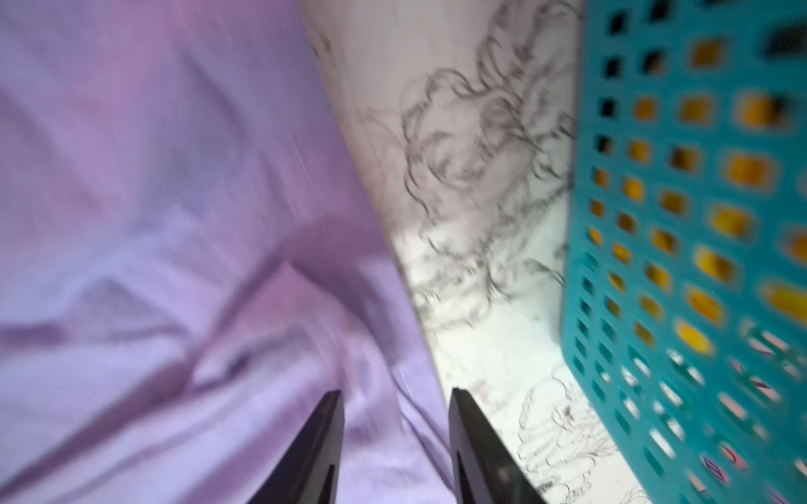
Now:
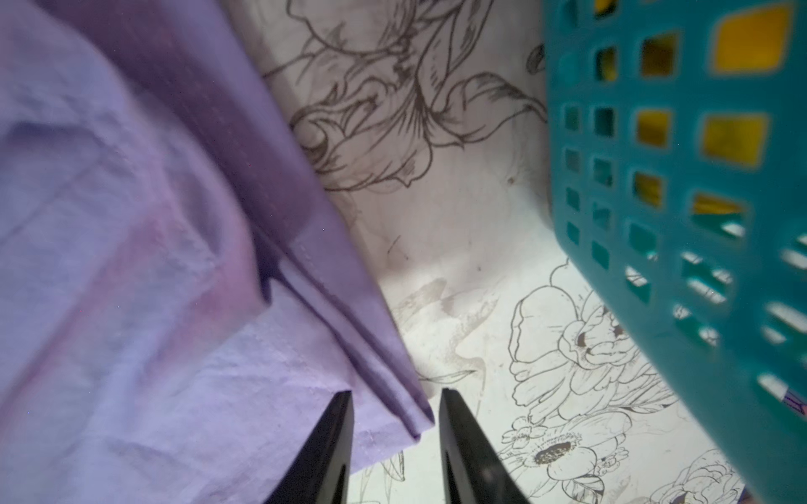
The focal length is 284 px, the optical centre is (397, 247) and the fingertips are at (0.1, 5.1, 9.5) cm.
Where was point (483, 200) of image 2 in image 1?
[517, 331]
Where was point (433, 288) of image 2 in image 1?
[476, 385]
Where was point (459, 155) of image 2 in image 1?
[507, 306]
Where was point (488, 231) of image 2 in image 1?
[517, 349]
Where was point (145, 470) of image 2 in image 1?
out of view
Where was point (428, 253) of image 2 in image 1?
[477, 365]
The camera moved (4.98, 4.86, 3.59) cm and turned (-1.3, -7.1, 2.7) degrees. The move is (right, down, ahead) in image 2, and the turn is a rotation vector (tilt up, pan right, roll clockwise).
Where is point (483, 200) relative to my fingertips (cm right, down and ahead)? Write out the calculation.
Same point in image 1: (517, 331)
Lens distortion: small, but non-square pixels can throw off triangulation
Estimated depth: about 10.0 cm
Right of the camera = (x - centre x) * depth / focal length = (483 - 397) * 10.0 / 284 = 3.0 cm
Down from the camera = (y - centre y) * depth / focal length = (200 - 247) * 10.0 / 284 = -1.7 cm
Offset = (right, down, depth) - fingertips = (3.0, -1.7, 10.0) - (0.1, 5.1, 9.5) = (2.9, -6.8, 0.5) cm
Between the fingers? no
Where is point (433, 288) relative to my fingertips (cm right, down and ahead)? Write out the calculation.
Same point in image 1: (476, 385)
Lens distortion: small, but non-square pixels can throw off triangulation
Estimated depth: about 11.0 cm
Right of the camera = (x - centre x) * depth / focal length = (433 - 397) * 11.0 / 284 = 1.4 cm
Down from the camera = (y - centre y) * depth / focal length = (288 - 247) * 11.0 / 284 = 1.6 cm
Offset = (right, down, depth) - fingertips = (1.4, 1.6, 11.0) - (0.1, 5.1, 9.5) = (1.3, -3.5, 1.5) cm
Between the fingers? no
